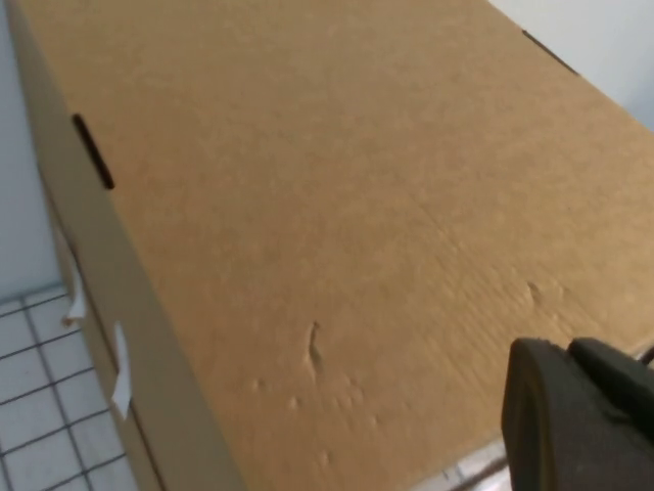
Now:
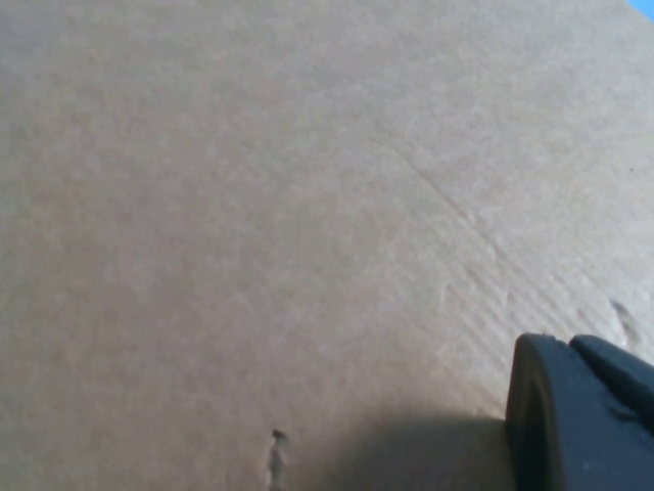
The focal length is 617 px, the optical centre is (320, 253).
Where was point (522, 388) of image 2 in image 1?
on the gripper
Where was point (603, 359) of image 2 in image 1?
on the gripper
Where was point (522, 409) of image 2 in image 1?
on the gripper
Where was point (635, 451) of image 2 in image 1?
on the gripper
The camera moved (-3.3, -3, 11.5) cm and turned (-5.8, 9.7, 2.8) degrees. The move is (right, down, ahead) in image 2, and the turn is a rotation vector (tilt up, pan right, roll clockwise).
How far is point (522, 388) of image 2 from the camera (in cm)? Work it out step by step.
In image 1: it moves with the camera, so can't triangulate
Depth by eye ≈ 10.8 cm
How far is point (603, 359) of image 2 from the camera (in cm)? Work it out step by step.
In image 1: it moves with the camera, so can't triangulate
Depth by eye ≈ 10.3 cm
